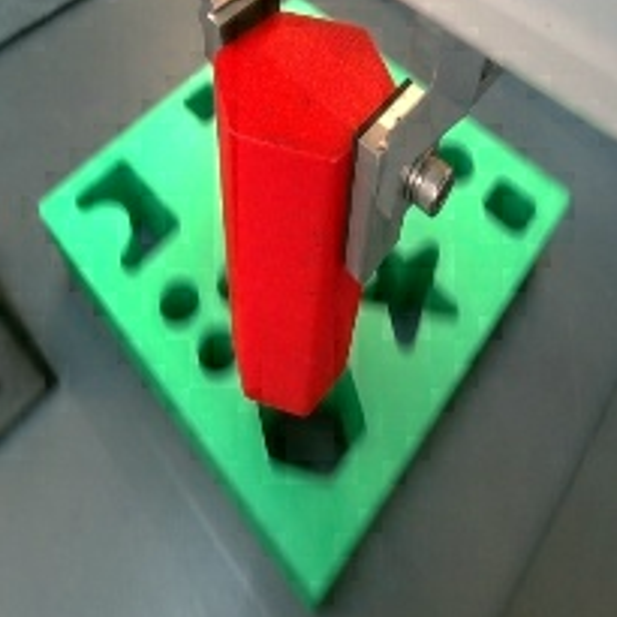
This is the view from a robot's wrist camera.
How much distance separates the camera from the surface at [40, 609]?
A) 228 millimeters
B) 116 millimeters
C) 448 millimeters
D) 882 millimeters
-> A
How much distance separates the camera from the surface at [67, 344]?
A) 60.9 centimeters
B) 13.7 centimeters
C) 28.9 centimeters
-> C
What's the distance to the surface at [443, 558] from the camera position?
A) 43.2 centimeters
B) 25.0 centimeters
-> B
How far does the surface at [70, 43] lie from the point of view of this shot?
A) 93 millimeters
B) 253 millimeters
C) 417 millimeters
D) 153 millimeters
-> C
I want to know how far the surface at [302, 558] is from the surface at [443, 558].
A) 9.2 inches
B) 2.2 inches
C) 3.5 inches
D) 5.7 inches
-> C
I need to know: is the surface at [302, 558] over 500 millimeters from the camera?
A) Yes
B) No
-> B
